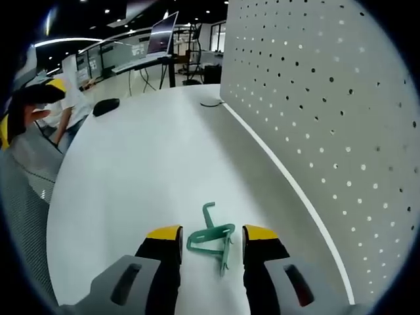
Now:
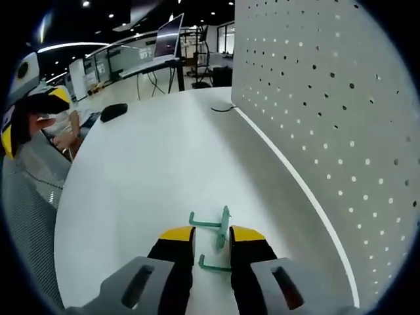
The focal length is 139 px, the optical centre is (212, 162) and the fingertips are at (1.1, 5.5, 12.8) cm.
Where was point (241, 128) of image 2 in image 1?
[230, 124]
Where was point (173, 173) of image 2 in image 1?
[163, 168]
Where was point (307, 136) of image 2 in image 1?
[302, 139]
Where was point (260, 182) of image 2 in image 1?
[251, 180]
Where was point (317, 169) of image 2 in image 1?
[312, 172]
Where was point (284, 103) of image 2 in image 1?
[279, 105]
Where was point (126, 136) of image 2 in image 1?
[118, 130]
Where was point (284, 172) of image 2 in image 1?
[275, 172]
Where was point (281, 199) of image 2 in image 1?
[272, 198]
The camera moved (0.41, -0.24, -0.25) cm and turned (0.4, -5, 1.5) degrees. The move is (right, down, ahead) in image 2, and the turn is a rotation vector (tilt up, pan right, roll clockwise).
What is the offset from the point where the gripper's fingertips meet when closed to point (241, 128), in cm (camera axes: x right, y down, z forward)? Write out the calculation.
In image 1: (230, 124)
Lens distortion: small
With the camera's turn undone = (230, 124) rotated by (-0.4, 5, -1.5) degrees = (241, 124)
Disparity in y = 124 - 128 = -4 px, too small to triangulate
Depth by eye ≈ 26.5 cm
Right of the camera ≈ 5.7 cm
Down from the camera ≈ -6.6 cm
From the fingertips = (right, down, depth) - fingertips = (5.7, -6.6, 26.5) - (1.1, 5.5, 12.8) = (4.6, -12.1, 13.7) cm
Between the fingers? no
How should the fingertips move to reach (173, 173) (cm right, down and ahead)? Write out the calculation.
In image 1: (163, 168)
Lens distortion: small
With the camera's turn undone = (163, 168) rotated by (-0.4, 5, -1.5) degrees = (176, 170)
Disparity in x = 176 - 173 = 3 px, too small to triangulate
Depth by eye ≈ 18.8 cm
Right of the camera ≈ -5.4 cm
Down from the camera ≈ 1.6 cm
From the fingertips = (right, down, depth) - fingertips = (-5.4, 1.6, 18.8) - (1.1, 5.5, 12.8) = (-6.5, -3.9, 6.0) cm
Between the fingers? no
